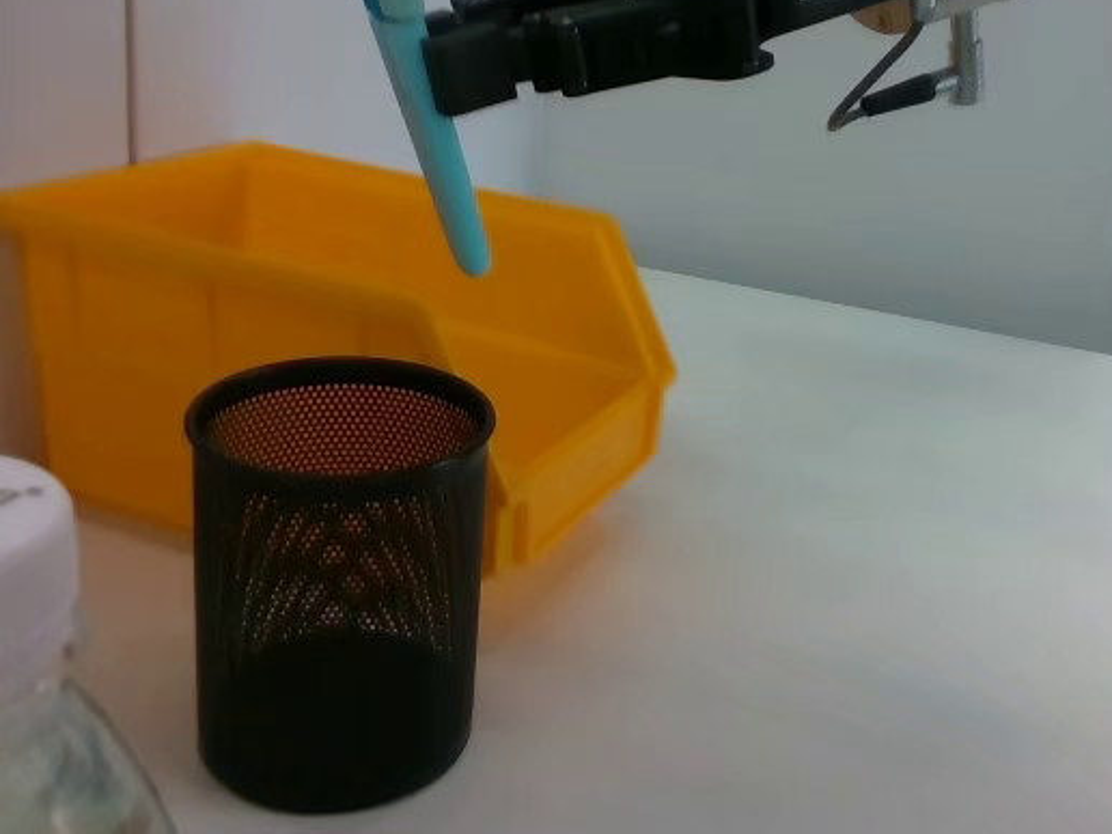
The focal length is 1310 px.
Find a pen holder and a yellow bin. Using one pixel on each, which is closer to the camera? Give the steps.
Pen holder: pixel (348, 552), depth ≈ 33.8 cm
Yellow bin: pixel (184, 272), depth ≈ 44.3 cm
Comparison: 33.8 < 44.3
Closer: pen holder
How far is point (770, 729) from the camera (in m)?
0.42
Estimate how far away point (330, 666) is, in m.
0.35
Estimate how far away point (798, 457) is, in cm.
61.2
